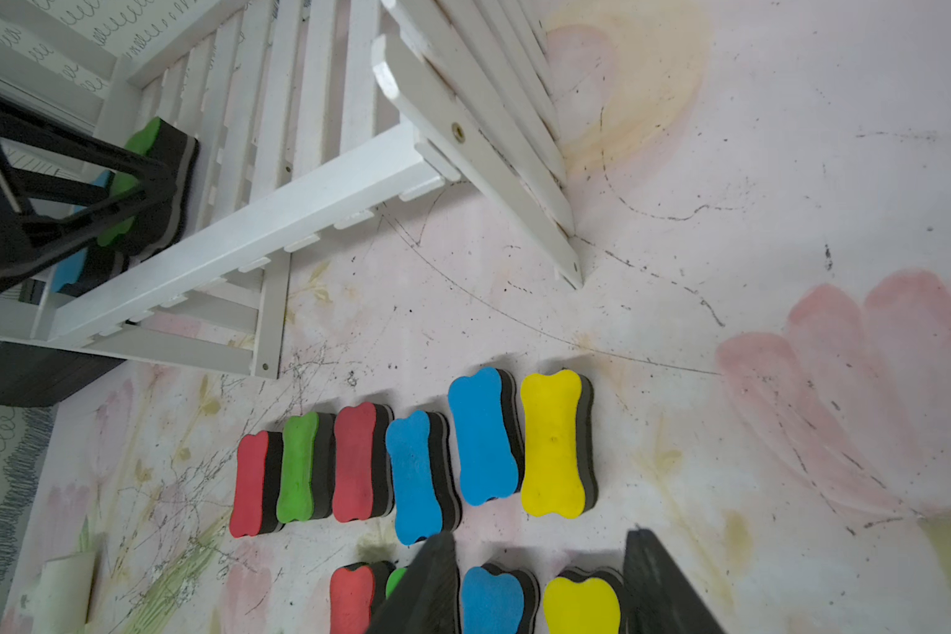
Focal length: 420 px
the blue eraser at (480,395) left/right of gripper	left
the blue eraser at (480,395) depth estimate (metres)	0.255
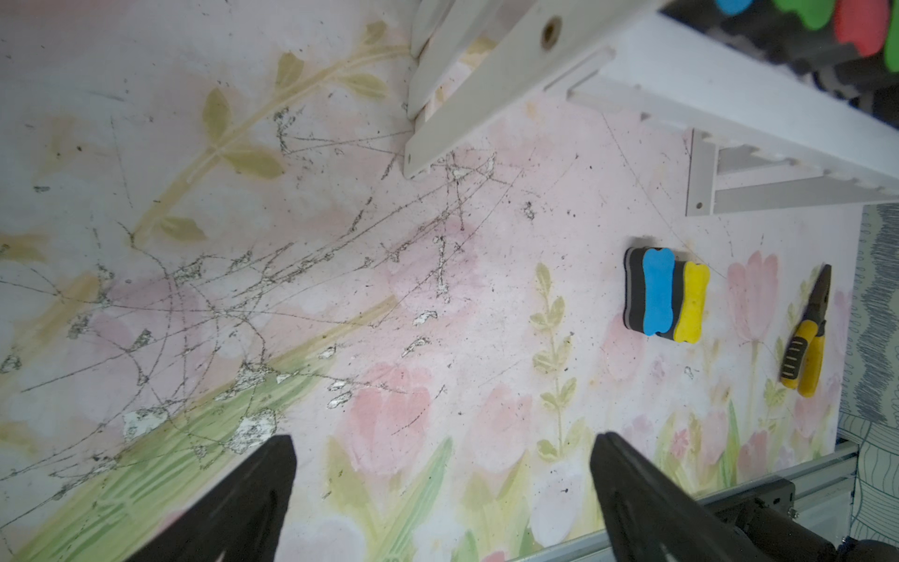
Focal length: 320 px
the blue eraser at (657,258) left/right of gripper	right
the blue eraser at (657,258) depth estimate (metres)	0.274
